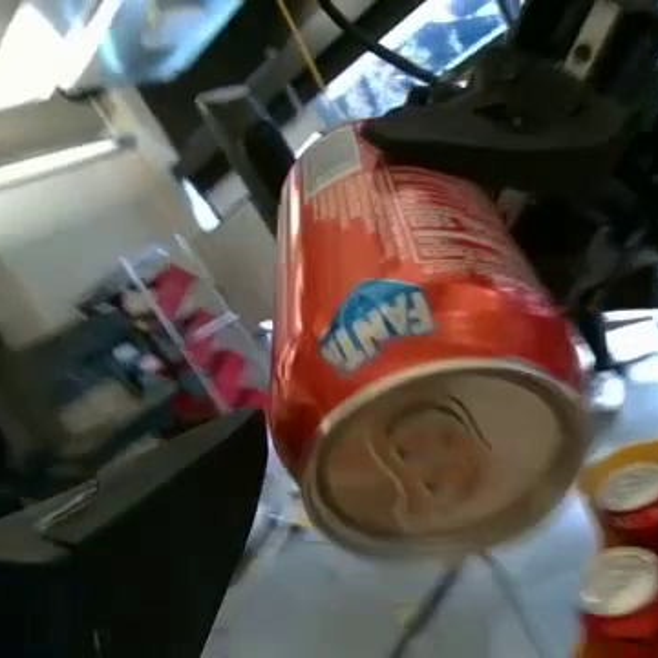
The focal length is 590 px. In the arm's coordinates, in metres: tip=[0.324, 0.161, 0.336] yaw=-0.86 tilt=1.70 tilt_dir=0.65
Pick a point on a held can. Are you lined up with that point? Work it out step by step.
Held can: at (413, 339)
Going straight down, the gripper lands at: (463, 438)
Gap right in the image ≈ 0.001 m
Gap up in the image ≈ -0.003 m
Image right, in the arm's axes = (cos(yaw), sin(yaw)) = (cos(-0.86), sin(-0.86)) = (0.652, -0.758)
Image up, in the arm's axes = (-sin(yaw), cos(yaw)) = (0.758, 0.652)
Move = gap right × image right + gap up × image up = 0.001 × (0.652, -0.758) + (-0.003) × (0.758, 0.652) = (-0.002, -0.003) m
New position = tip + move = (0.324, 0.161) + (-0.002, -0.003) = (0.322, 0.158) m
Length of the move = √((-0.002)² + (-0.003)²) = 0.004 m
Lined up (within 0.02 m)? 0.004 < 0.02, so yes
